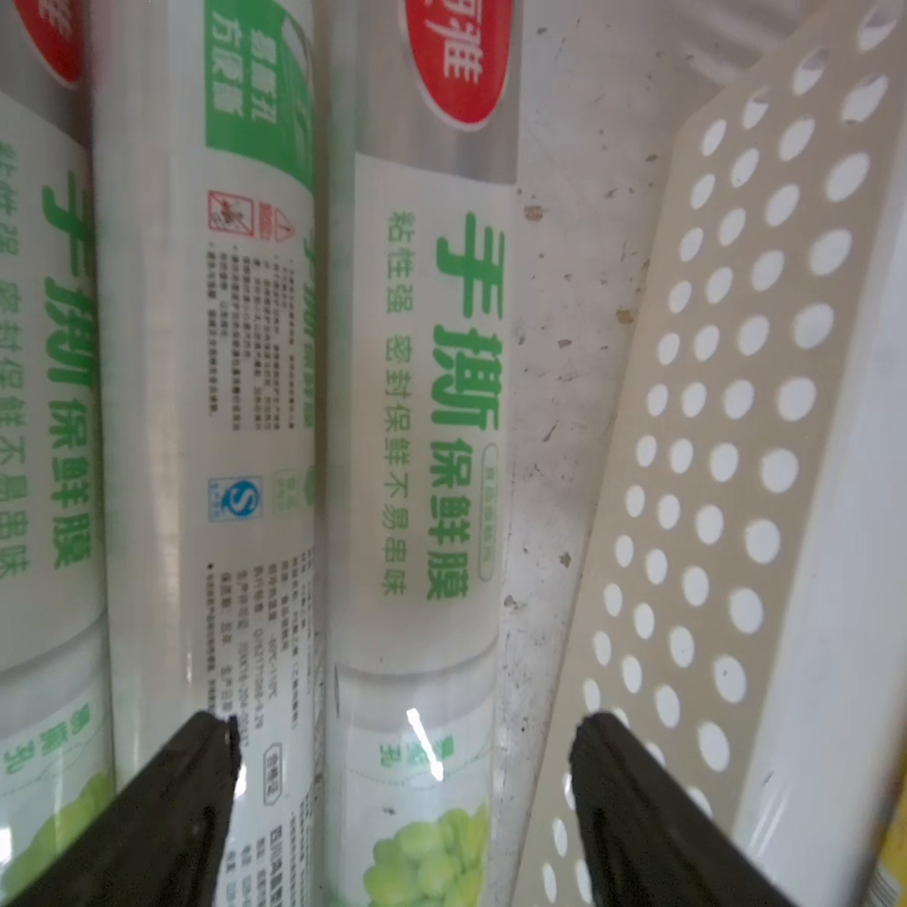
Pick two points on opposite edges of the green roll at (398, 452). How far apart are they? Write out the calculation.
Real size: about 4.3 cm
Edges: (329, 452), (507, 454)
Size in pixels = sqrt((507 - 329)^2 + (454 - 452)^2) = 178 px
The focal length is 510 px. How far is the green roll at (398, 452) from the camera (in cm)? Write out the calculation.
Depth = focal length * real size / size in pixels = 510 * 4.3 / 178 = 12.3 cm
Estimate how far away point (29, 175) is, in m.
0.10
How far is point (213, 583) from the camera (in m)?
0.11
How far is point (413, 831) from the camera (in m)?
0.12
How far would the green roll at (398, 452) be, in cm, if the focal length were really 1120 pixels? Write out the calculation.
Depth = focal length * real size / size in pixels = 1120 * 4.3 / 178 = 27.1 cm
